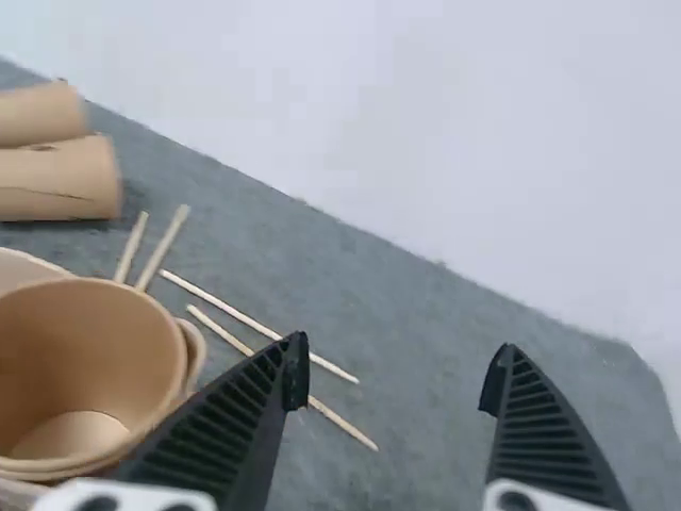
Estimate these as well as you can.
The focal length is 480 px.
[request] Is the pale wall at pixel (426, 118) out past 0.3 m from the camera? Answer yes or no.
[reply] Yes.
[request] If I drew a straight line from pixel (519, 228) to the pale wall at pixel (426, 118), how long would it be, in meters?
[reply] Best guess: 0.17 m.
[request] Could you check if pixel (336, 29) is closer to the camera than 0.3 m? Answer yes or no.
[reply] No.
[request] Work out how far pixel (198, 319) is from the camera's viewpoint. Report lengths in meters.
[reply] 0.39 m, roughly.
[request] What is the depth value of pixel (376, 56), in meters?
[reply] Estimated at 0.48 m.
